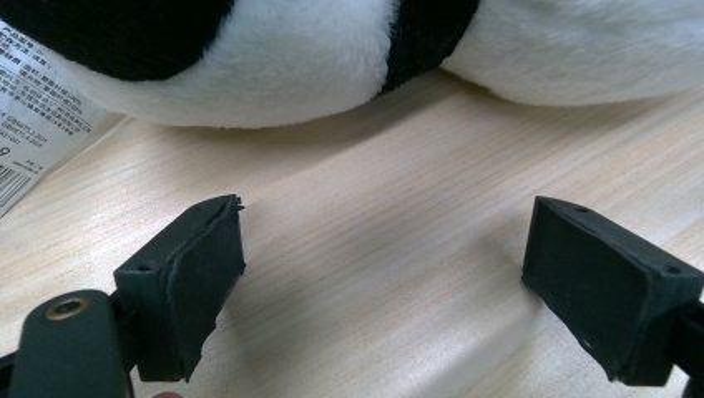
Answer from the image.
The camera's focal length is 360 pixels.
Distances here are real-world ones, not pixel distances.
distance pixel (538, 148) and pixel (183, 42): around 11.1 cm
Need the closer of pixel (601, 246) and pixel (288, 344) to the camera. pixel (601, 246)
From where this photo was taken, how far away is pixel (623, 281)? around 6.3 cm
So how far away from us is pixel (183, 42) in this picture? around 6.6 cm
